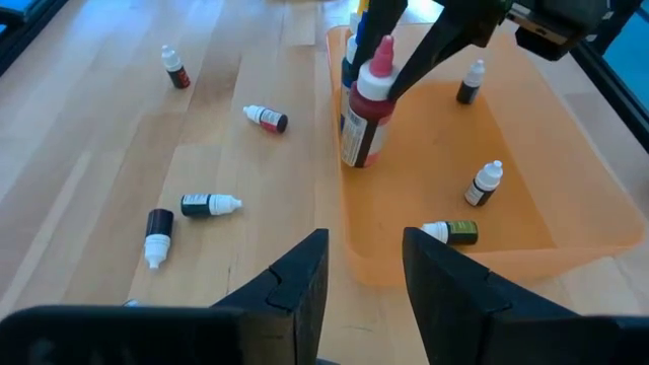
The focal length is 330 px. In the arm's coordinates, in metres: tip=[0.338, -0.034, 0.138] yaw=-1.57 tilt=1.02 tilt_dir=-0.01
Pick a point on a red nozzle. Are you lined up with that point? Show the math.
Red nozzle: at (382, 58)
Where the gripper would land, going straight down: (339, 345)
Error right in the picture ≈ 0.026 m
Error up in the picture ≈ 0.146 m
Picture right, in the arm's axes = (cos(yaw), sin(yaw)) = (cos(-1.57), sin(-1.57)) = (0.001, -1.000)
Picture up, in the arm's axes = (-sin(yaw), cos(yaw)) = (1.000, 0.001)
Move = error right * picture right + error up * picture up = 0.026 * (0.001, -1.000) + 0.146 * (1.000, 0.001) = (0.146, -0.026) m
Goal = tip + move = (0.338, -0.034) + (0.146, -0.026) = (0.484, -0.060) m
Length of the move = sqrt(0.146^2 + (-0.026)^2) = 0.148 m
Lined up (within 0.02 m)? 0.148 >= 0.02, so no
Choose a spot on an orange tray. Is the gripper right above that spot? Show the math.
Orange tray: at (527, 172)
Where the gripper would land, going straight down: (339, 345)
Error right in the picture ≈ 0.178 m
Error up in the picture ≈ 0.145 m
Picture right, in the arm's axes = (cos(yaw), sin(yaw)) = (cos(-1.57), sin(-1.57)) = (0.001, -1.000)
Picture up, in the arm's axes = (-sin(yaw), cos(yaw)) = (1.000, 0.001)
Move = error right * picture right + error up * picture up = 0.178 * (0.001, -1.000) + 0.145 * (1.000, 0.001) = (0.145, -0.178) m
Goal = tip + move = (0.338, -0.034) + (0.145, -0.178) = (0.483, -0.212) m
Length of the move = sqrt(0.145^2 + (-0.178)^2) = 0.230 m
Lined up (within 0.02 m)? 0.230 >= 0.02, so no
